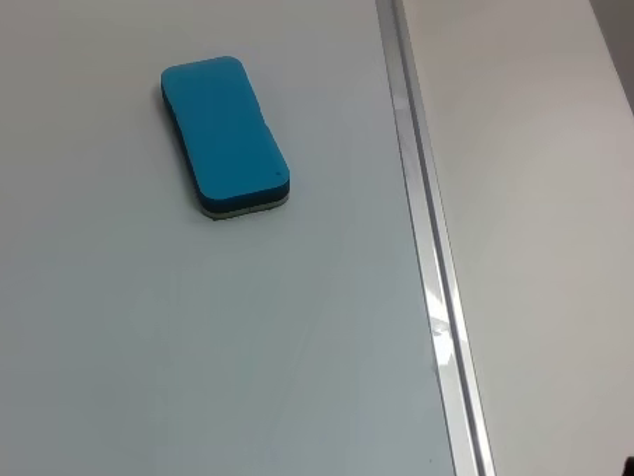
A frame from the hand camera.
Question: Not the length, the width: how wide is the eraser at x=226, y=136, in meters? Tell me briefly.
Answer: The width across the eraser at x=226, y=136 works out to 0.052 meters.

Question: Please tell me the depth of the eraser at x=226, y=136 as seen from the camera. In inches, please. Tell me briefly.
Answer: From the viewpoint of this photo, the eraser at x=226, y=136 is 19.4 inches away.

